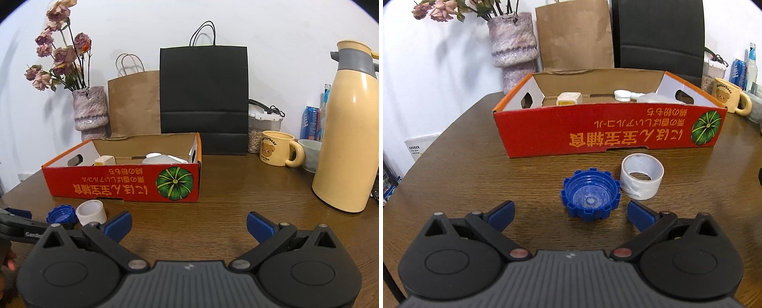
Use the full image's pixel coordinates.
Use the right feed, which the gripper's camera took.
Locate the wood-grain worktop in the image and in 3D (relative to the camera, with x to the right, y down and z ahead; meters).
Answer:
[466,180], at (-0.147, 0.030, 0.214)

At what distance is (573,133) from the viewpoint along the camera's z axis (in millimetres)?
213

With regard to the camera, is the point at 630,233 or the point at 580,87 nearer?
the point at 630,233

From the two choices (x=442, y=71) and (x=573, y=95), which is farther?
(x=442, y=71)

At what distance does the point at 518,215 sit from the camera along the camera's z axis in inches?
6.60

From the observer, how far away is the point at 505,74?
44.3 cm

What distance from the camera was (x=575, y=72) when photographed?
0.377 m

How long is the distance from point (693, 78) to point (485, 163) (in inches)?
22.01

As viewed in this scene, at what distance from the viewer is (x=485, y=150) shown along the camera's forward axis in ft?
0.872

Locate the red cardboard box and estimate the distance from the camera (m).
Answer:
(608, 132), 0.213 m

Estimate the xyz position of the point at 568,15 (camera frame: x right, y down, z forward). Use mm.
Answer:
(-9, -396, 373)

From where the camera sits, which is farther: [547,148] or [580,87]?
[580,87]

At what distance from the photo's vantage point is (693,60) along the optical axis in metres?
0.353

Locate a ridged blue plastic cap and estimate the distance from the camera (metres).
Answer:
[590, 194], 0.167 metres

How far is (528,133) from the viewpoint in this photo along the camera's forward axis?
0.213m

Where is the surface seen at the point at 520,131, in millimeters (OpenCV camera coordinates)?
(-63, -32, 212)

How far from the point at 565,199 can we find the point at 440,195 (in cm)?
18.1

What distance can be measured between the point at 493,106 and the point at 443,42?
0.427 meters

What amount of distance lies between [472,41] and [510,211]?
649 mm

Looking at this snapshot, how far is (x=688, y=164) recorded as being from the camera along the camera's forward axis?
0.669 ft
